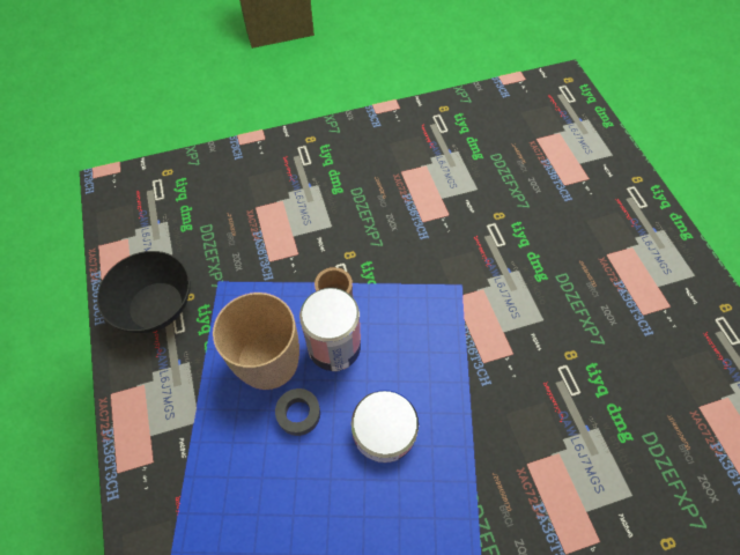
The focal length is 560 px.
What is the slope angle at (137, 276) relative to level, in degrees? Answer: 59
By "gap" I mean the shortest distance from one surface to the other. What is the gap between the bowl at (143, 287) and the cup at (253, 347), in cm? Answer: 7.8
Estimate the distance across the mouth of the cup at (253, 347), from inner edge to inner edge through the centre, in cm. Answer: 9.5
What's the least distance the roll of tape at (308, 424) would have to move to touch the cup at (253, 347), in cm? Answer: 1.5
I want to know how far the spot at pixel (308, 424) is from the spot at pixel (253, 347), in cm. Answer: 14.2
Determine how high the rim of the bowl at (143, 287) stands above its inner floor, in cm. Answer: 5.0
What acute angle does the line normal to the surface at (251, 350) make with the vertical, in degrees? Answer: 1
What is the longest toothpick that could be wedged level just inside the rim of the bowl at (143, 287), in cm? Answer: 12.2
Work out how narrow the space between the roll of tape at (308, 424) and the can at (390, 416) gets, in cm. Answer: 4.3
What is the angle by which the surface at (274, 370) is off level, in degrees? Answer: 88
